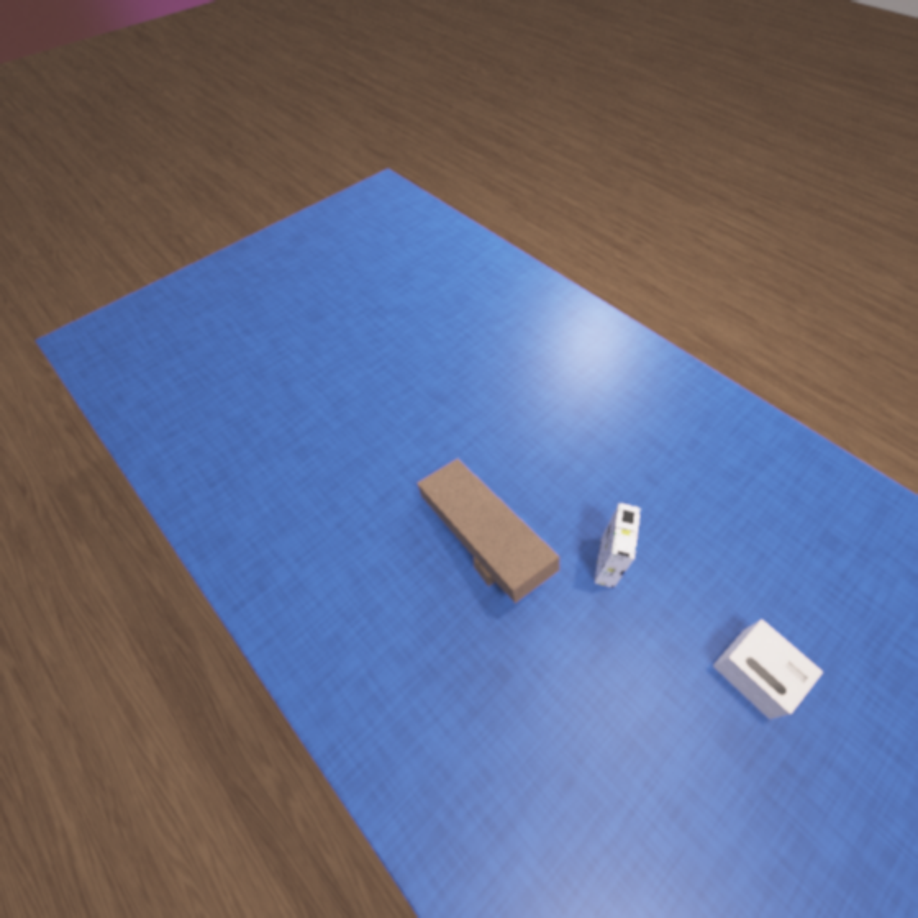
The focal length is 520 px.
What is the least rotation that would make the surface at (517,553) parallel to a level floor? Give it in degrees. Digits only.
14
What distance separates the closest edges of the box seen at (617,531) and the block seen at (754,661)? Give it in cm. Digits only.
13.2
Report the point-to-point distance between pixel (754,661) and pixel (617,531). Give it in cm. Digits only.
19.4
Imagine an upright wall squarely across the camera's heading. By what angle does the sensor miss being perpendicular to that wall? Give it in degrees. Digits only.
33
